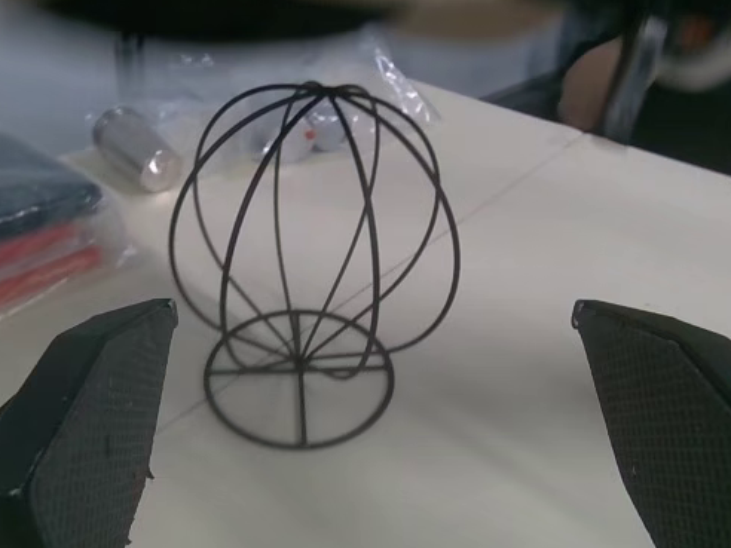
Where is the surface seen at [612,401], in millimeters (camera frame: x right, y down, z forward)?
(39, 20, 96)

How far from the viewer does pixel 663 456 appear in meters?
0.082

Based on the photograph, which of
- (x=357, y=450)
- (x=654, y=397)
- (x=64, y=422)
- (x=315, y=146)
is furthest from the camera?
(x=315, y=146)

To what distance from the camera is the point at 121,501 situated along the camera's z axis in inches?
2.88

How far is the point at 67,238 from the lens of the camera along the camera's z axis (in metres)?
0.464

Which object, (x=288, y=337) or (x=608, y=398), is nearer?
(x=608, y=398)

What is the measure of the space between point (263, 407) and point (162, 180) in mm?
299

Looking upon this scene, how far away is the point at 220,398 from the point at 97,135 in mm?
363

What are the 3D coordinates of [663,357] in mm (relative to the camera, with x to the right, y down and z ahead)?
(39, 11, 79)

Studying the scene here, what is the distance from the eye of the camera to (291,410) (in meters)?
0.365

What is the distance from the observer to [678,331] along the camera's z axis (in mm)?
79

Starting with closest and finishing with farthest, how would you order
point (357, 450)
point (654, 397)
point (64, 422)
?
point (64, 422) < point (654, 397) < point (357, 450)

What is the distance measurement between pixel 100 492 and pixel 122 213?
51.8 centimetres

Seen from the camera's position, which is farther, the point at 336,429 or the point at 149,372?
the point at 336,429

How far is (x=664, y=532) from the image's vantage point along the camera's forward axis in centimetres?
8.0

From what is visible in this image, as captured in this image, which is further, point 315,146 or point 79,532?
point 315,146

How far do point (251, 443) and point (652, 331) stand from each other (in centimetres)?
30.0

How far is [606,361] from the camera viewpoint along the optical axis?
0.096 meters

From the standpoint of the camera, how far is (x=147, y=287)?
18.01 inches

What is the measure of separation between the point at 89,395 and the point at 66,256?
1.477 ft

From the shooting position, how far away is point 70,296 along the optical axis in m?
0.445

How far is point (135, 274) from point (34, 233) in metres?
0.085

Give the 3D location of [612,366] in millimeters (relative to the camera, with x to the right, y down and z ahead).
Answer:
(38, 14, 94)
